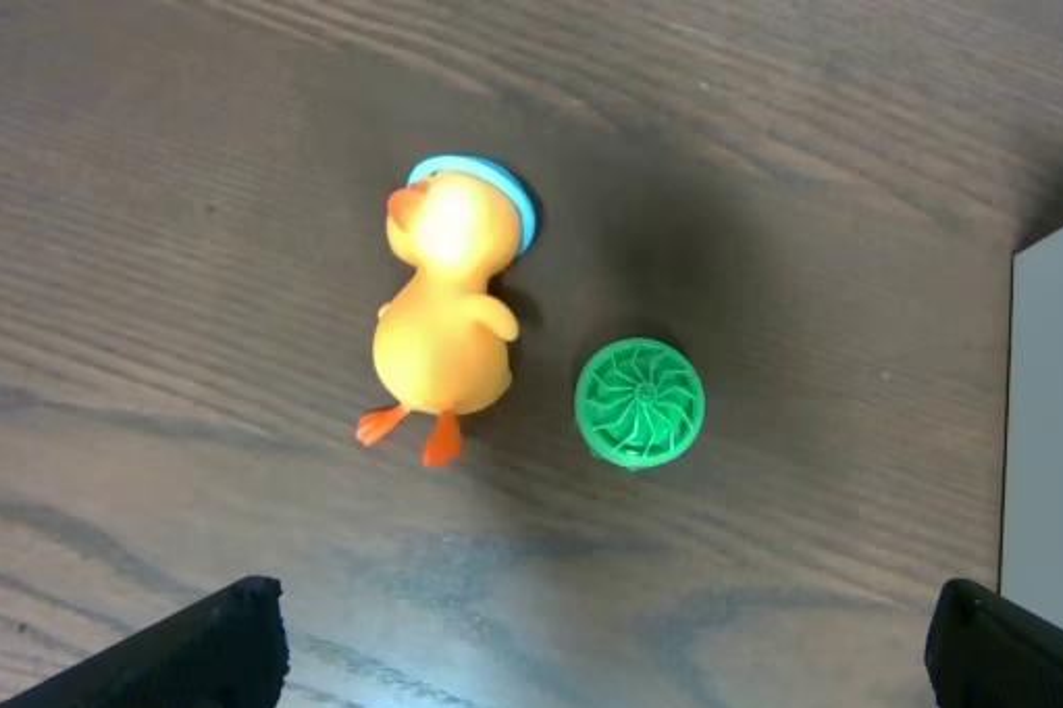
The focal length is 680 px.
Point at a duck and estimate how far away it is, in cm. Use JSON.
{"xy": [460, 215], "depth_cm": 25.5}
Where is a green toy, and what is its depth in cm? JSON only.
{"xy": [641, 388], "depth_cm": 26.5}
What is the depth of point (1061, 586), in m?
0.259
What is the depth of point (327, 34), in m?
0.320
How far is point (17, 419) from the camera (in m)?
0.265
